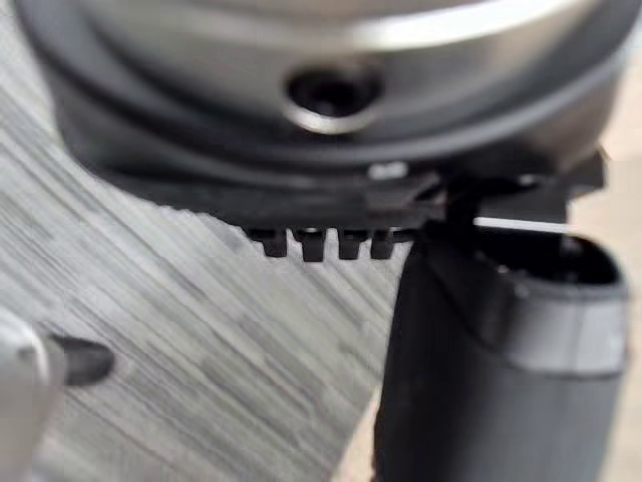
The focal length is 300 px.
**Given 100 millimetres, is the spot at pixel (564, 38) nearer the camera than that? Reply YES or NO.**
YES.

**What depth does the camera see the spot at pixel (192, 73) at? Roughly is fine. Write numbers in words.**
Forty-four millimetres.

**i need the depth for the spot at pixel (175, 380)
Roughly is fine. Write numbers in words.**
Five hundred thirty-four millimetres.

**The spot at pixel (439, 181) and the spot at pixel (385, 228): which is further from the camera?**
The spot at pixel (385, 228).

